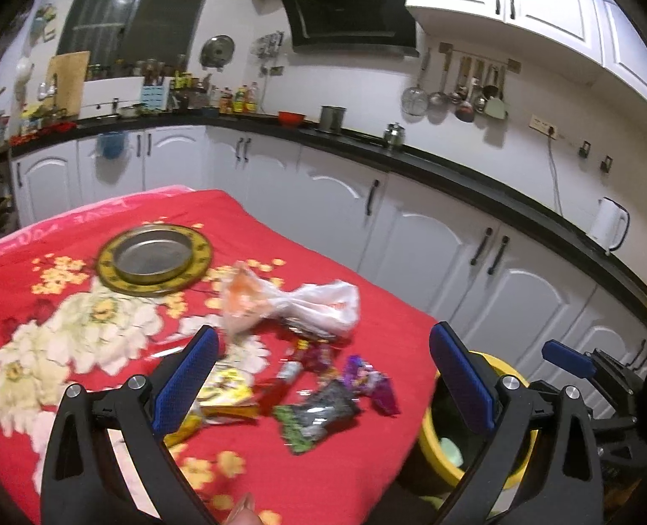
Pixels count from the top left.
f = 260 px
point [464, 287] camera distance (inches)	29
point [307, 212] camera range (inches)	42
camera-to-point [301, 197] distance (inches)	41
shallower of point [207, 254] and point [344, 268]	point [207, 254]
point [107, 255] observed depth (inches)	12
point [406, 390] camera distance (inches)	10
